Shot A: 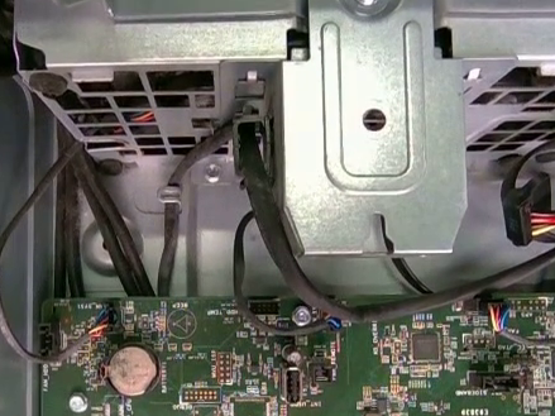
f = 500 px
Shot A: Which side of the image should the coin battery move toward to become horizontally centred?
Right.
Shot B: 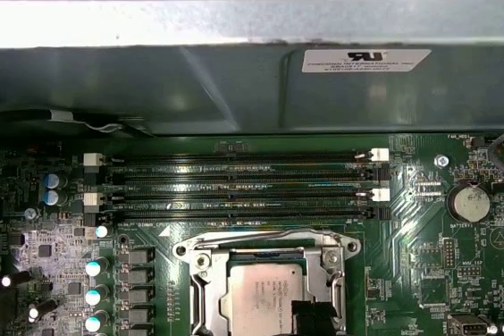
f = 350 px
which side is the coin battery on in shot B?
Right.
